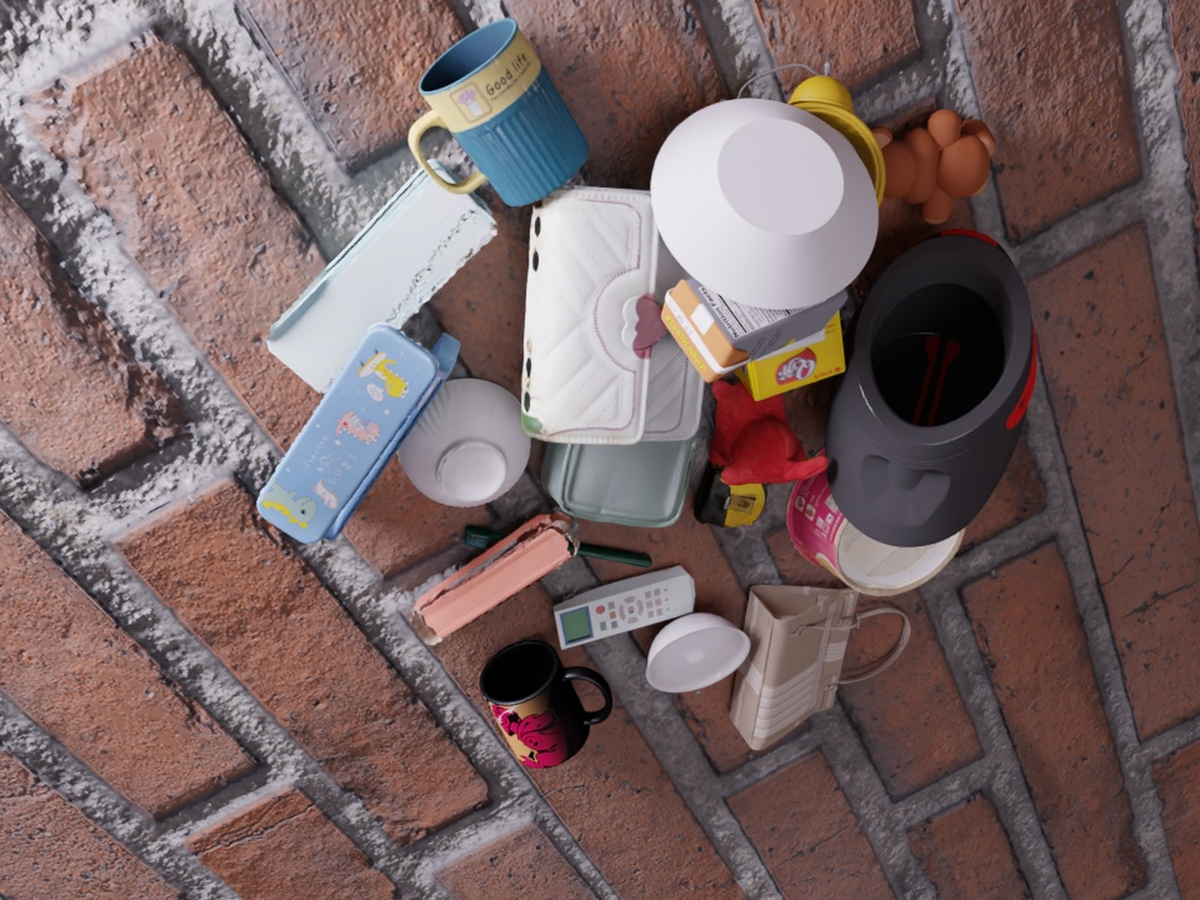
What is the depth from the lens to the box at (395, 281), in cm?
89.5
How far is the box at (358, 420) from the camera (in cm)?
93.5
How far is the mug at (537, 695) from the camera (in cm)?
113.0
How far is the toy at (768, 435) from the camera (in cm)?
101.5
